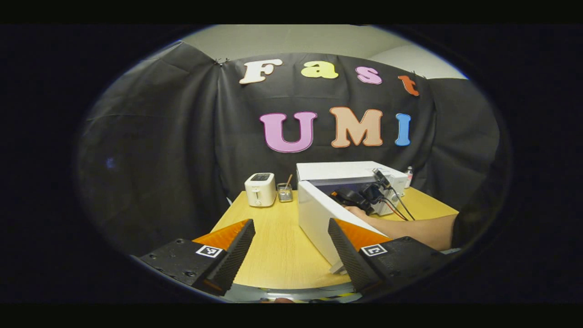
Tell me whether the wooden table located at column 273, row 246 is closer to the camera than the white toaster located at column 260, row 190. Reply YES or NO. YES
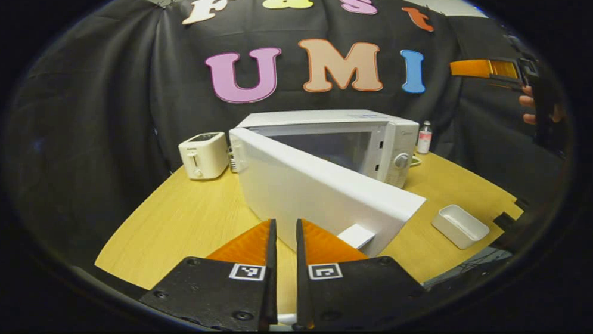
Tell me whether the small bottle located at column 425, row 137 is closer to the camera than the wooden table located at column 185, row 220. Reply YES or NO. NO
